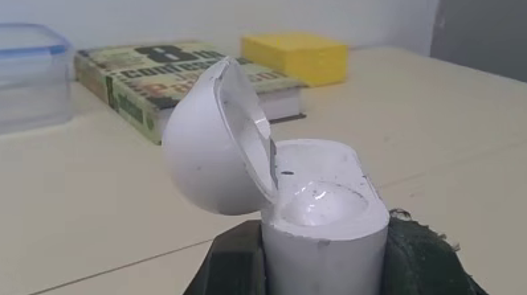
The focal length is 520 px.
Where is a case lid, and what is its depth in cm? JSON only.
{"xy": [219, 150], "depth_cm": 7.6}
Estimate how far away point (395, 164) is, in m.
0.432
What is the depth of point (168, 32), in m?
0.659
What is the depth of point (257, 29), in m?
0.735
